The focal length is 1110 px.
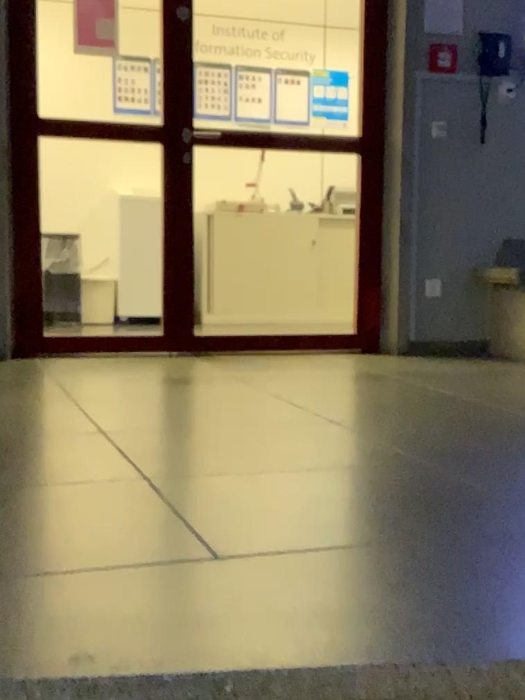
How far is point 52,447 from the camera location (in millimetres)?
3019

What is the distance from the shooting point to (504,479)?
2.64 m

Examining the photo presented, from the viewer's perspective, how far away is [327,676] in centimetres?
147

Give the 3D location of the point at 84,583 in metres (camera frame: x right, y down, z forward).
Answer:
(-0.29, 0.38, 1.82)

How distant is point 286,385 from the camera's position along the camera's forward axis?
4.48 meters

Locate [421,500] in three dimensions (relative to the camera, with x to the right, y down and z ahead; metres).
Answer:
(0.35, 0.33, 2.42)

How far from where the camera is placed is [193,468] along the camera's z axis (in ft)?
9.00

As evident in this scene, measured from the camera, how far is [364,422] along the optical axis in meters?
3.50

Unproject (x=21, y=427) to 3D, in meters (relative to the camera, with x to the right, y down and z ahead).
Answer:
(-0.72, 0.23, 3.38)

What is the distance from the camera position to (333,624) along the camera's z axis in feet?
5.32

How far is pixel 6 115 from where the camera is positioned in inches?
199

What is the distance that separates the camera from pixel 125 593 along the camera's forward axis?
69.4 inches
